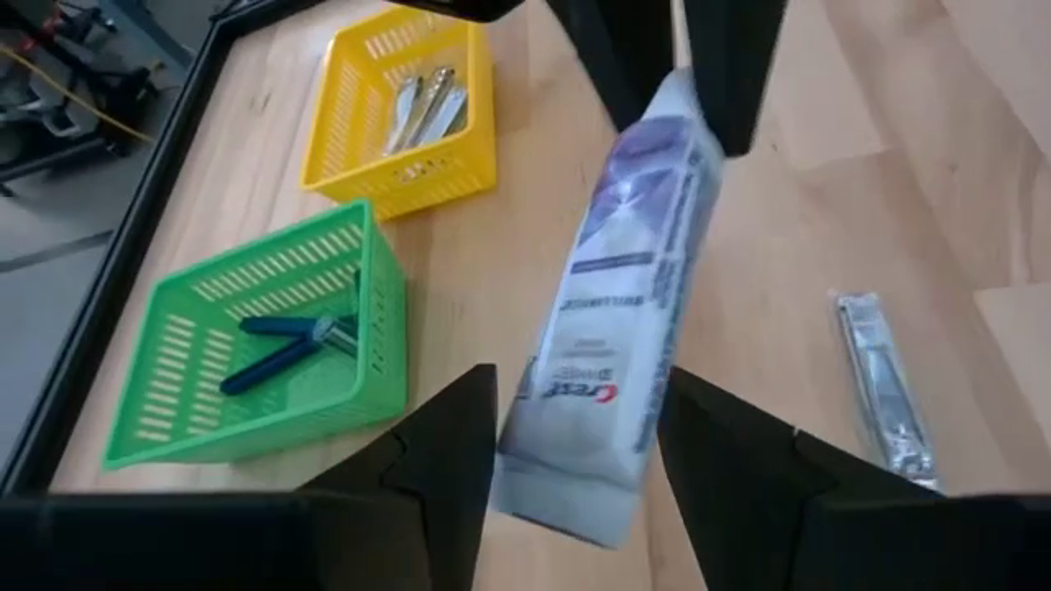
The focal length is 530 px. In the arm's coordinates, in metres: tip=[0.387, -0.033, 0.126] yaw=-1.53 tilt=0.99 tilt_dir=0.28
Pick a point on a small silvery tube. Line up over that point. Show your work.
Small silvery tube: at (585, 409)
Going straight down, the gripper lands at: (579, 393)
Gap right in the image ≈ 0.006 m
Gap up in the image ≈ -0.013 m
Image right, in the arm's axes = (cos(yaw), sin(yaw)) = (cos(-1.53), sin(-1.53)) = (0.041, -0.999)
Image up, in the arm's axes = (-sin(yaw), cos(yaw)) = (0.999, 0.041)
Move = gap right × image right + gap up × image up = 0.006 × (0.041, -0.999) + (-0.013) × (0.999, 0.041) = (-0.013, -0.007) m
Target = tip + move = (0.387, -0.033) + (-0.013, -0.007) = (0.374, -0.040) m
Length of the move = √((-0.013)² + (-0.007)²) = 0.015 m
Lined up before the move (within 0.02 m)? 0.015 < 0.02, so yes
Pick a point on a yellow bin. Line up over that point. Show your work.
Yellow bin: at (406, 41)
Going straight down, the gripper lands at: (579, 393)
Gap right in the image ≈ -0.132 m
Gap up in the image ≈ 0.322 m
Image right, in the arm's axes = (cos(yaw), sin(yaw)) = (cos(-1.53), sin(-1.53)) = (0.041, -0.999)
Image up, in the arm's axes = (-sin(yaw), cos(yaw)) = (0.999, 0.041)
Move = gap right × image right + gap up × image up = -0.132 × (0.041, -0.999) + 0.322 × (0.999, 0.041) = (0.316, 0.145) m
Target = tip + move = (0.387, -0.033) + (0.316, 0.145) = (0.703, 0.112) m
Length of the move = √(0.316² + 0.145²) = 0.348 m
Lined up before the move (within 0.02 m)? 0.348 ≥ 0.02, so no
